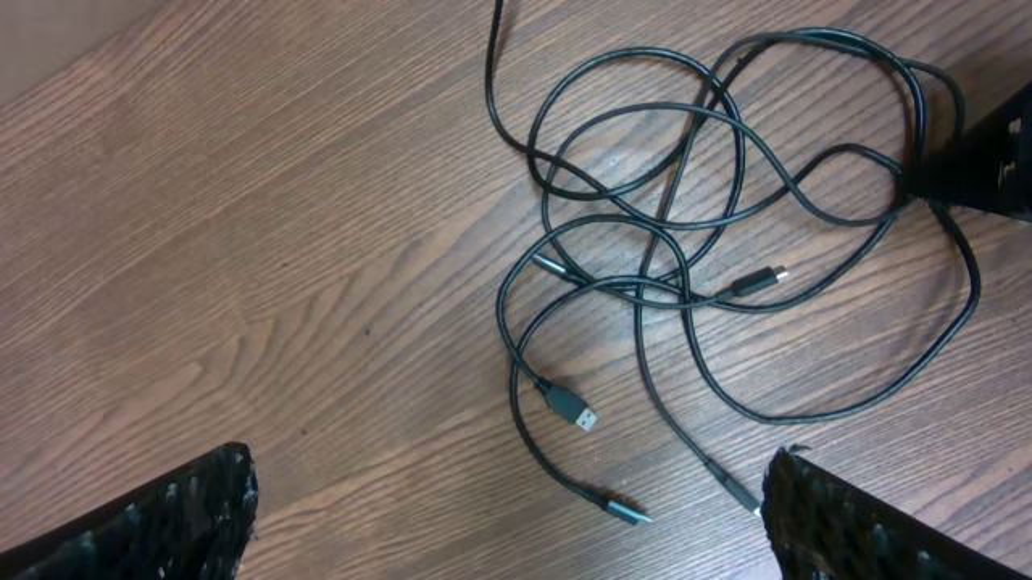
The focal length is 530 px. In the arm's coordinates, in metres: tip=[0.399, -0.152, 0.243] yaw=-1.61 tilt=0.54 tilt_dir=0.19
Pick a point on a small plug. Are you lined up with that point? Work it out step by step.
Small plug: at (568, 403)
Spot straight below the gripper: (566, 367)
Error right in the image ≈ 0.002 m
Error up in the image ≈ -0.022 m
Image right, in the arm's axes = (cos(yaw), sin(yaw)) = (cos(-1.61), sin(-1.61)) = (-0.039, -0.999)
Image up, in the arm's axes = (-sin(yaw), cos(yaw)) = (0.999, -0.039)
Move = error right × image right + error up × image up = 0.002 × (-0.039, -0.999) + (-0.022) × (0.999, -0.039) = (-0.022, -0.001) m
Target = tip + move = (0.399, -0.152) + (-0.022, -0.001) = (0.377, -0.153) m
Distance to move = √((-0.022)² + (-0.001)²) = 0.022 m
Lined up (within 0.02 m)? 0.022 ≥ 0.02, so no
